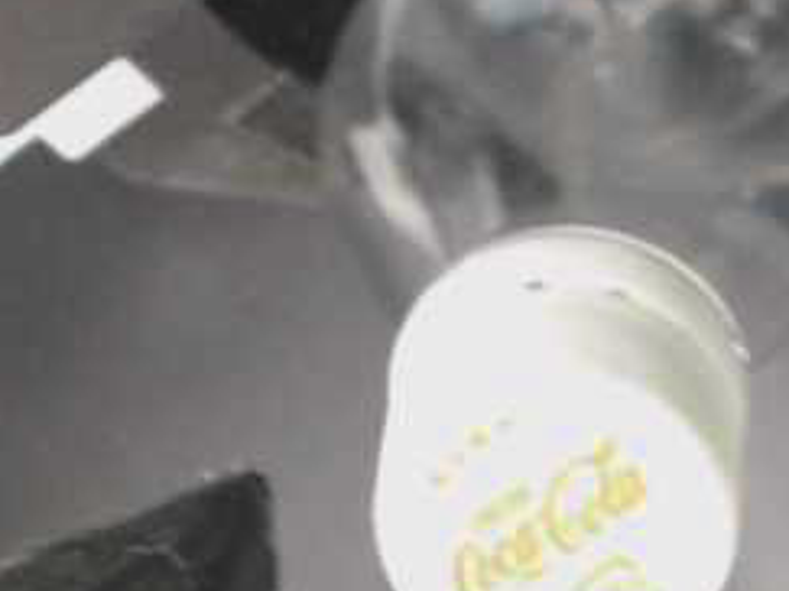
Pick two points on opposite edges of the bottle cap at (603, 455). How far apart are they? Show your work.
Real span ≈ 3.0 cm
Opposite edges: (384, 442), (737, 464)
Span in pixels = √((737 − 384)² + (464 − 442)²) = 354 px
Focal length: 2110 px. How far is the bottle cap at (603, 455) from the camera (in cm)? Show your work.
Distance from the camera = focal length × real span / span in pixels = 2110 × 3.0 / 354 = 17.9 cm
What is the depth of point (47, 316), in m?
0.390
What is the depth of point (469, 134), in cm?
22.0
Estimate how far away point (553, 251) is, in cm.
18.1
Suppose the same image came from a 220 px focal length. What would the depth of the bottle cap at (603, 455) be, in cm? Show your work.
Distance from the camera = focal length × real span / span in pixels = 220 × 3.0 / 354 = 1.9 cm
